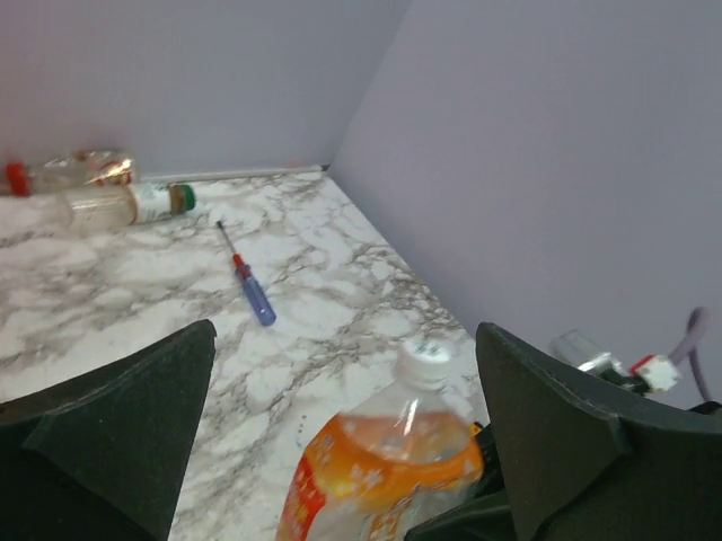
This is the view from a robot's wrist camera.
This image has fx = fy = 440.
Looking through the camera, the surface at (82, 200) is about 54 cm away.
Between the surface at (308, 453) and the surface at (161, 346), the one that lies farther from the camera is the surface at (308, 453).
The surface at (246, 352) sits 56 cm from the camera.
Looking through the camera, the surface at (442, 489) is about 26 cm away.
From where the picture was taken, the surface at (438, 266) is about 85 cm away.
